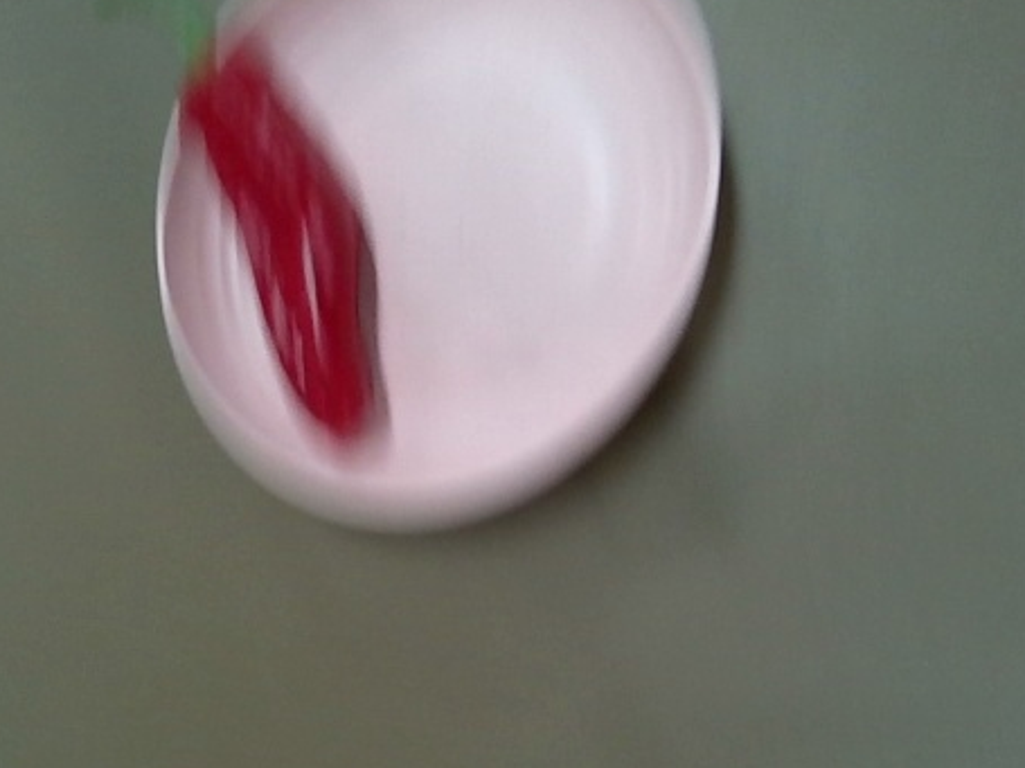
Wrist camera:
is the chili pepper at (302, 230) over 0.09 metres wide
no

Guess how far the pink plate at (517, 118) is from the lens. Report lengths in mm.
Roughly 286 millimetres from the viewpoint.

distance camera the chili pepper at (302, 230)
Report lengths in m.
Around 0.30 metres.

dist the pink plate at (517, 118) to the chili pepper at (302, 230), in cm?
Around 8 centimetres, point to point.

